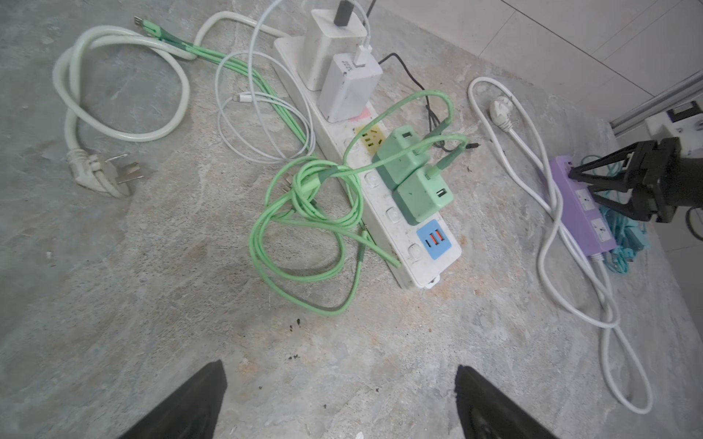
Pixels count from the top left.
left/right + up/down from the gripper axis to the green adapter at pixel (423, 194)
Right by 8.0 centimetres / up by 1.6 centimetres.
Does the white power strip lie closer than 7.5 centimetres to the tips of the claw? (yes/no)
No.
how far do the fingers have to go forward to get to the green adapter at pixel (423, 194)
15.5 centimetres.
